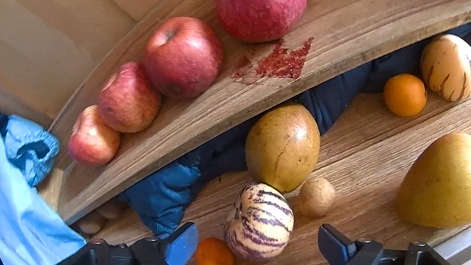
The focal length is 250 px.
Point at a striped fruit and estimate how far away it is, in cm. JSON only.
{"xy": [258, 226], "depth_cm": 15.3}
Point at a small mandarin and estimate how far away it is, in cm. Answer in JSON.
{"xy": [405, 94], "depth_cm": 15.3}
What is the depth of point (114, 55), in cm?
20.5
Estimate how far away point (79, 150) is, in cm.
20.3
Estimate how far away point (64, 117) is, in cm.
25.0
